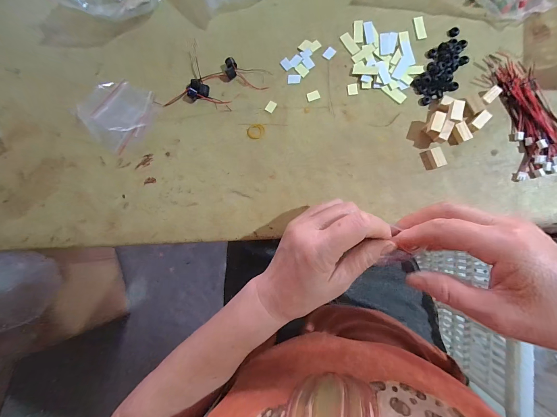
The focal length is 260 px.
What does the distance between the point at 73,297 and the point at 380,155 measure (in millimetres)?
891

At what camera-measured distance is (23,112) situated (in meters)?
0.327

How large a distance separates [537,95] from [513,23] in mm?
88

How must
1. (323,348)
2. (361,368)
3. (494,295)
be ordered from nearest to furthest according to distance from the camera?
(494,295)
(361,368)
(323,348)

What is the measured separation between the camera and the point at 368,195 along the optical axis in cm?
28.2

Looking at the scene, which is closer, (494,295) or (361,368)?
(494,295)

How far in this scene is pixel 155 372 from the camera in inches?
11.16

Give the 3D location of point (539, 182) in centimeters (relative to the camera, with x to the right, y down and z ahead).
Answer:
(26.9, -2.7, 26.9)

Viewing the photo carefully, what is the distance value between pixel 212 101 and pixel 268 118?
0.073m

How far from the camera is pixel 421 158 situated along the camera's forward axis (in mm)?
285

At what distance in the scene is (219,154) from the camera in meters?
0.303

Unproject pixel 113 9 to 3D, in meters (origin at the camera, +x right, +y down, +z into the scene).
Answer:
(-0.206, -0.249, 0.325)

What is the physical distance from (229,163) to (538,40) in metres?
0.370

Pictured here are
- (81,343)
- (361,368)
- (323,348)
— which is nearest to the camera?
(361,368)

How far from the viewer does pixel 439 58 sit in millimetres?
291

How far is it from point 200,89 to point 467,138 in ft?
0.991

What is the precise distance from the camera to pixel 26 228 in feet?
1.011

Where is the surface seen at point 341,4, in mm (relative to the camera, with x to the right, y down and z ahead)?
(77, -247, 314)

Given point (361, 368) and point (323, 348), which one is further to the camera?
point (323, 348)

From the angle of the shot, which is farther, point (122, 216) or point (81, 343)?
point (81, 343)

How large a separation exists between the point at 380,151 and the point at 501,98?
141 mm

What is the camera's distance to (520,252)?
0.513 feet

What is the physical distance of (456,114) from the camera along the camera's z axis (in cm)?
26.8
